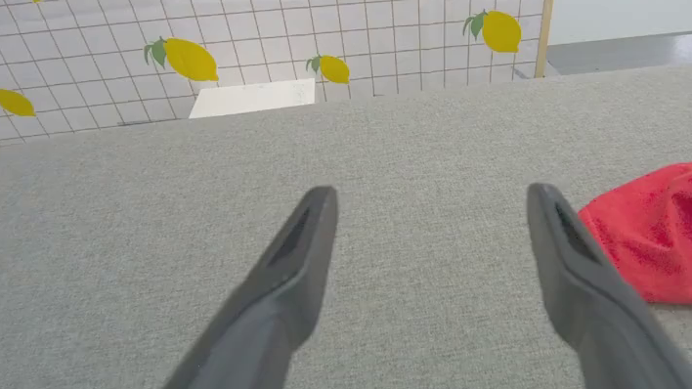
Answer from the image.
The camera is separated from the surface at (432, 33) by 90.7 cm.
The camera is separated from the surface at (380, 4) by 86.6 cm.
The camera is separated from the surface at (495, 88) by 42.8 cm.
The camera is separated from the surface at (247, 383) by 6.8 cm.
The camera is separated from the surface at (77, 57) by 92.1 cm.
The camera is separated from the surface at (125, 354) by 25.7 cm.
